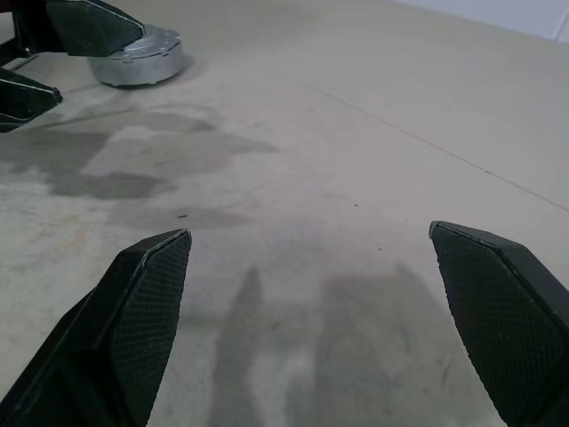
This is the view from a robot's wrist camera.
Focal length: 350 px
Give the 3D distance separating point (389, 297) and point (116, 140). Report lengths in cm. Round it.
About 22 centimetres, straight-line.
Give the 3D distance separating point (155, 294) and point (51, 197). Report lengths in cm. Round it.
About 19 centimetres, straight-line.
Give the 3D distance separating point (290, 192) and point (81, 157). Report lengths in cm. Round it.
About 15 centimetres, straight-line.
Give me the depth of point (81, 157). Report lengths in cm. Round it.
25 centimetres.
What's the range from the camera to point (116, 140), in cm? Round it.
Maybe 26 centimetres.
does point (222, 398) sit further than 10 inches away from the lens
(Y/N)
N.
